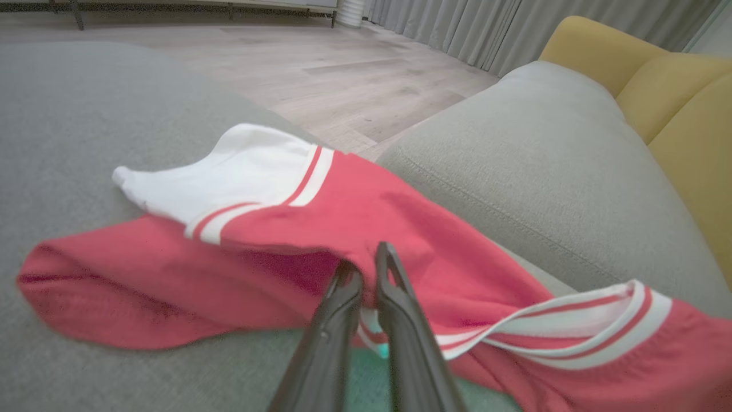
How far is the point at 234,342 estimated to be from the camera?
0.412 ft

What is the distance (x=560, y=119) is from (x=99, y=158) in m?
0.822

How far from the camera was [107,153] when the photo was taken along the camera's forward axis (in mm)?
193

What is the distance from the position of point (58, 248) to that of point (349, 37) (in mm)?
2872

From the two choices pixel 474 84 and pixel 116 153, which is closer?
pixel 116 153

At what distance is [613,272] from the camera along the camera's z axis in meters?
0.333

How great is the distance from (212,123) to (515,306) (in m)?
0.290

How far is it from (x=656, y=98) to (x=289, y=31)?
2.259m

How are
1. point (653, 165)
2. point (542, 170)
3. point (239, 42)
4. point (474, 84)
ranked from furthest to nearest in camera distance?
point (474, 84)
point (239, 42)
point (653, 165)
point (542, 170)

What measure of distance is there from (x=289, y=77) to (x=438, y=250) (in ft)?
5.062

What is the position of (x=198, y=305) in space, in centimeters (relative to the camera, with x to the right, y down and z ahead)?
(-7.1, 3.2, 11.8)

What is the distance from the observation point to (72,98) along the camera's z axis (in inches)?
9.32

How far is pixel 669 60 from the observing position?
128.8 centimetres

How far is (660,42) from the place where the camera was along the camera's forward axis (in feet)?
7.134

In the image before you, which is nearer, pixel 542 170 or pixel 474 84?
pixel 542 170

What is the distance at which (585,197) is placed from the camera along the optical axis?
0.399 metres

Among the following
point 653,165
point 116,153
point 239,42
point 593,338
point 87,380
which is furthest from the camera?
point 239,42

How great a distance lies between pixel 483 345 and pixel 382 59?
244.6cm

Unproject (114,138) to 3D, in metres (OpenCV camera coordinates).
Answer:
(-0.192, -0.069, 0.209)

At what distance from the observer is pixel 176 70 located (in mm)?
352

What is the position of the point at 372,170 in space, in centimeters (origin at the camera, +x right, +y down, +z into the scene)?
(0.4, -4.2, 20.0)

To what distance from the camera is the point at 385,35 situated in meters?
2.910
